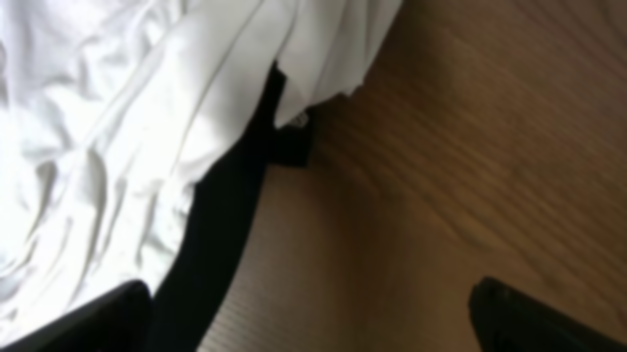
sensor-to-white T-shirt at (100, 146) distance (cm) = 19.8
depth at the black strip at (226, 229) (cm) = 23.4
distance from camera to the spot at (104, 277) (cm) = 21.3
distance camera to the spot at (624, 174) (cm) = 29.4
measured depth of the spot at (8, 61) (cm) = 18.6
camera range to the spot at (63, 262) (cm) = 19.8
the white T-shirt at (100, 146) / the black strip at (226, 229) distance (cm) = 9.3
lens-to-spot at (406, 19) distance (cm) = 26.3
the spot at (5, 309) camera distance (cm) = 19.7
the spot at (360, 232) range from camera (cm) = 25.6
